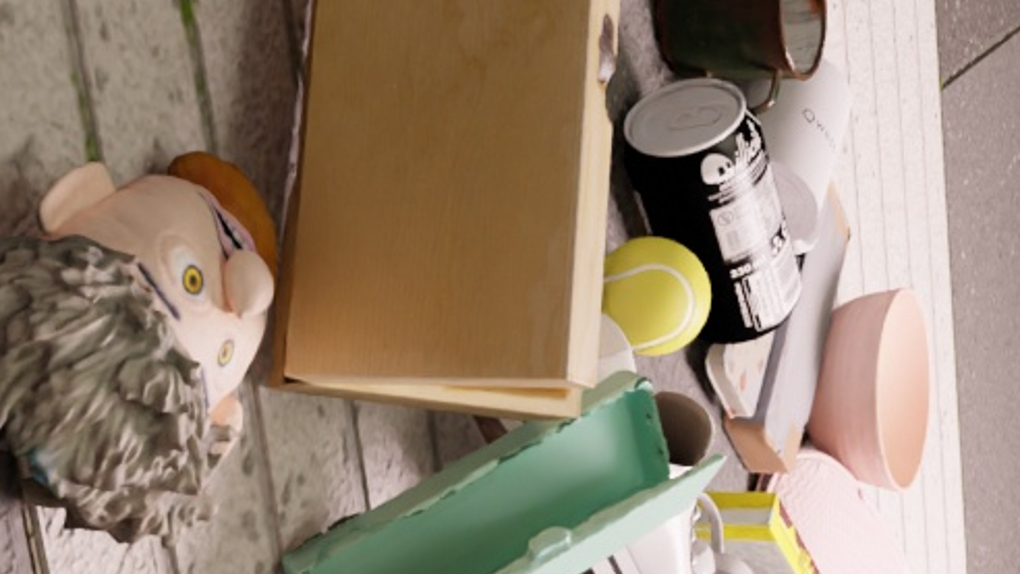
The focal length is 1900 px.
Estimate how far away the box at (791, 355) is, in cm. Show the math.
Edge pixels: (832, 187), (766, 477)
Physical size ≈ 20.1 cm
Apparent size = √((832 - 766)² + (477 - 187)²) = 297 px
Distance from the camera = focal length × physical size / apparent size = 1900 × 20.1 / 297 = 128.6 cm
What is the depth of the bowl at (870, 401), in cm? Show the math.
Edge pixels: (904, 288), (867, 484)
Physical size ≈ 14.5 cm
Apparent size = √((904 - 867)² + (484 - 288)²) = 199 px
Distance from the camera = focal length × physical size / apparent size = 1900 × 14.5 / 199 = 138.4 cm
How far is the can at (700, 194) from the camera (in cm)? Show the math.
Edge pixels: (672, 81), (752, 340)
Physical size ≈ 15.8 cm
Apparent size = √((752 - 672)² + (340 - 81)²) = 271 px
Distance from the camera = focal length × physical size / apparent size = 1900 × 15.8 / 271 = 110.8 cm
